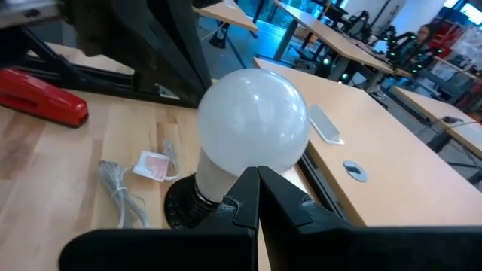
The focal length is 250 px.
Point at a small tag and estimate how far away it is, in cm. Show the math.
Pixel: (153, 164)
Opposite edges: (138, 160), (167, 170)
Apparent size = sqrt((167 - 138)^2 + (170 - 160)^2) = 31 px
Actual size ≈ 5.3 cm
Depth = focal length * actual size / apparent size = 250 * 5.3 / 31 = 42.7 cm
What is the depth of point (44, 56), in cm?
45.3
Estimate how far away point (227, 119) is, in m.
0.113
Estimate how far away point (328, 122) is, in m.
0.795
